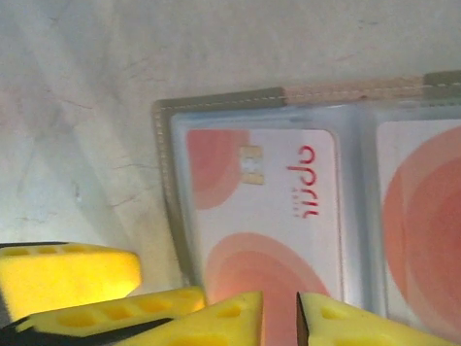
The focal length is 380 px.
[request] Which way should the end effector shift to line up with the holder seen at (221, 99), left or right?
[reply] The holder seen at (221, 99)? left.
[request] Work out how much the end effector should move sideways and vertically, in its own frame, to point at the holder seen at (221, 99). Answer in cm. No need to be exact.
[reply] You'd move 2 cm left and 4 cm up.
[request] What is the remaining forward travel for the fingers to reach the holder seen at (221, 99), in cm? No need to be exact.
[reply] Something like 6 cm.
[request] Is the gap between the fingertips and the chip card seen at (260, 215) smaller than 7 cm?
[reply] yep
